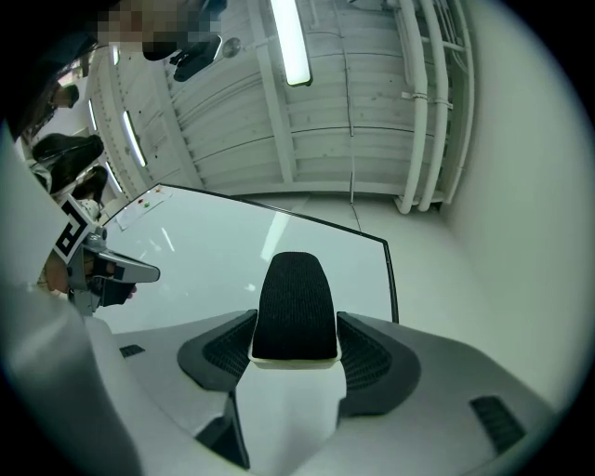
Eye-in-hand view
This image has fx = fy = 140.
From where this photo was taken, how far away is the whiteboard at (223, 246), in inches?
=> Roughly 14.4 in from the viewpoint.
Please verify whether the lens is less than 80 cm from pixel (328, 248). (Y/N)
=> Y.
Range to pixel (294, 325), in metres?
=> Its depth is about 0.092 m.
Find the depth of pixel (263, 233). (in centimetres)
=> 41.9 cm or so.
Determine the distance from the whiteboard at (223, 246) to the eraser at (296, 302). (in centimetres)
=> Somewhere around 33.6 cm.
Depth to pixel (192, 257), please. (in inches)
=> Somewhere near 12.9 in.
